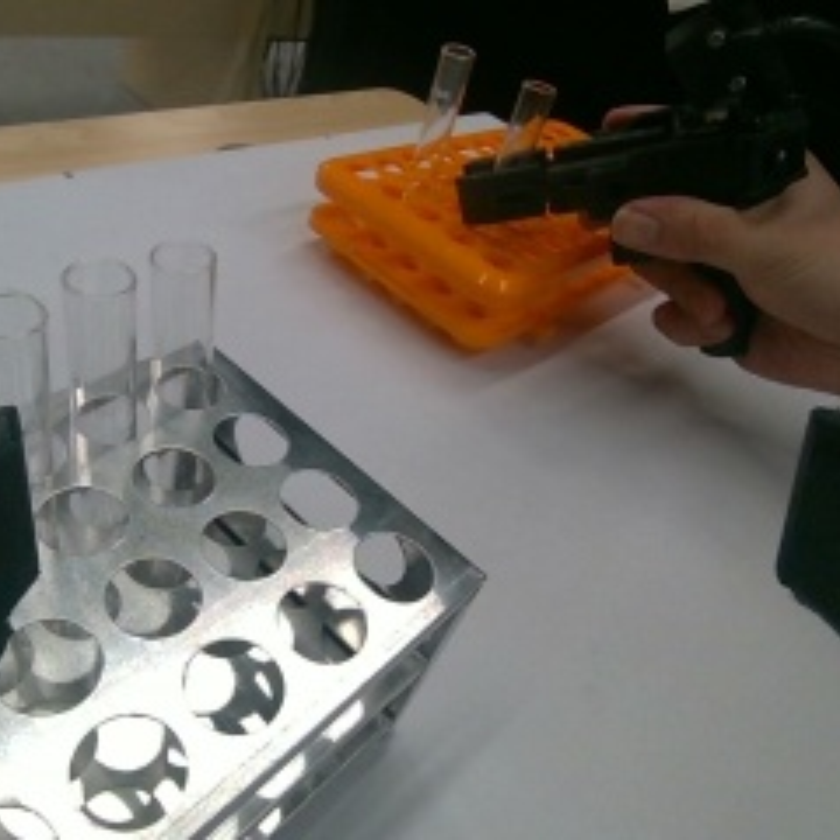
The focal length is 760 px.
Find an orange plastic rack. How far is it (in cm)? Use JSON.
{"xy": [491, 281], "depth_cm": 33.5}
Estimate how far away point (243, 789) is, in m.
0.126
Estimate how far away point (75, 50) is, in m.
2.270
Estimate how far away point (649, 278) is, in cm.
34.4
